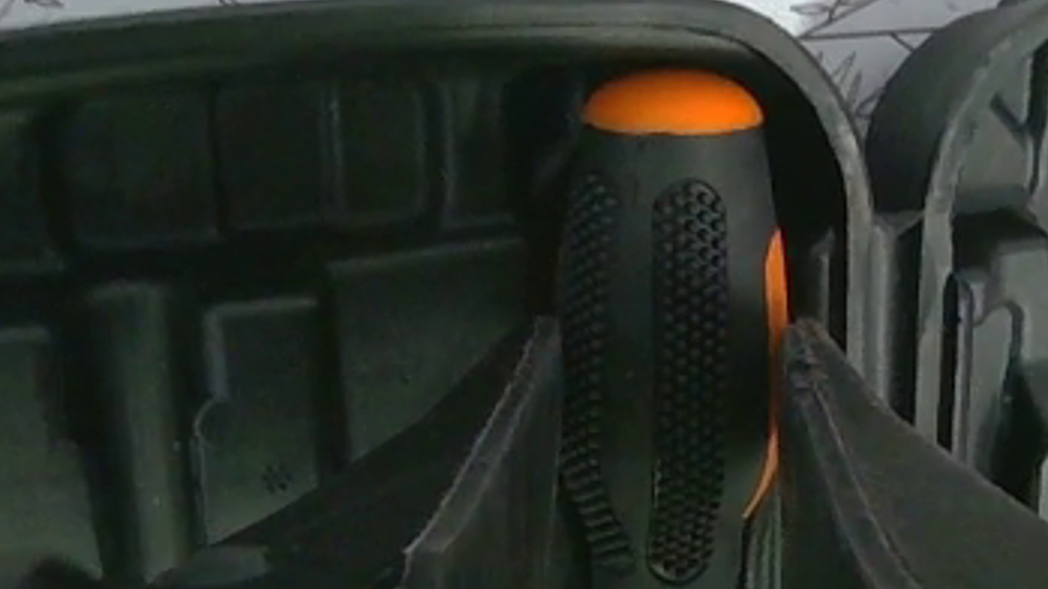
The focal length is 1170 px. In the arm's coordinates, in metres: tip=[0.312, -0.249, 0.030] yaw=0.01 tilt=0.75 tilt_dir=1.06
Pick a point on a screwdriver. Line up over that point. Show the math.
Screwdriver: at (674, 296)
Where the gripper would land: (662, 346)
Gap right in the picture: about -0.003 m
Gap up in the picture: about 0.010 m
Picture right, in the arm's axes = (cos(yaw), sin(yaw)) = (cos(0.01), sin(0.01)) = (1.000, 0.010)
Picture up, in the arm's axes = (-sin(yaw), cos(yaw)) = (-0.010, 1.000)
Move = gap right * picture right + gap up * picture up = -0.003 * (1.000, 0.010) + 0.010 * (-0.010, 1.000) = (-0.003, 0.010) m
Target = tip + move = (0.312, -0.249) + (-0.003, 0.010) = (0.309, -0.239) m
Length of the move = sqrt((-0.003)^2 + 0.010^2) = 0.010 m
Lined up already (within 0.02 m)? 0.010 < 0.02, so yes
